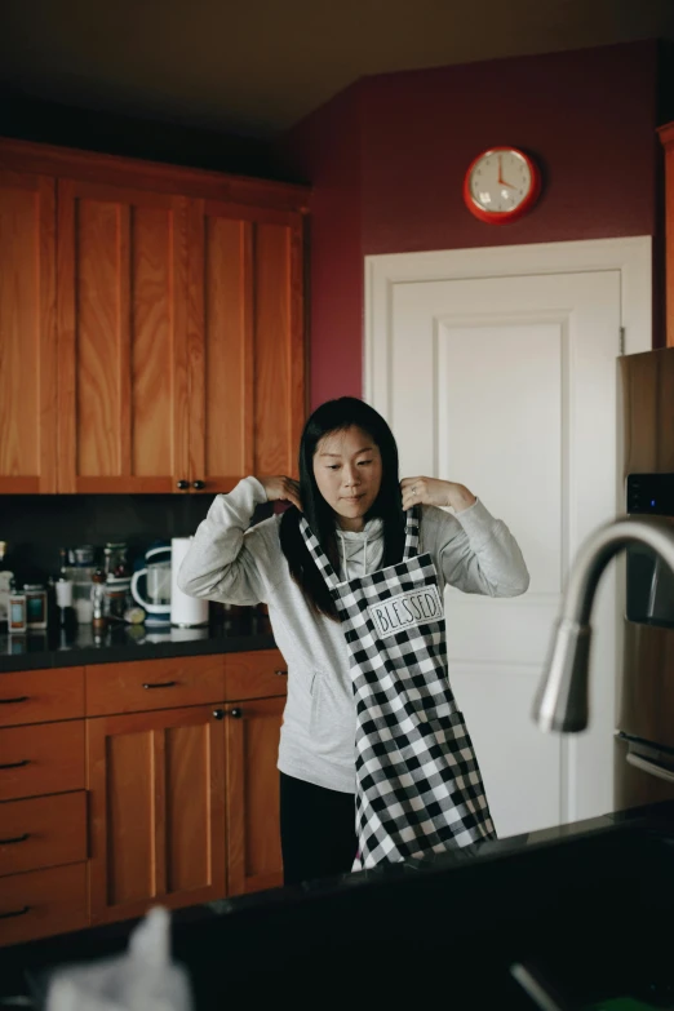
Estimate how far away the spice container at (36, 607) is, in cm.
291.4
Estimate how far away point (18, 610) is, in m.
2.844
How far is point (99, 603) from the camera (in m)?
2.955
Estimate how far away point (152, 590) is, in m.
3.029
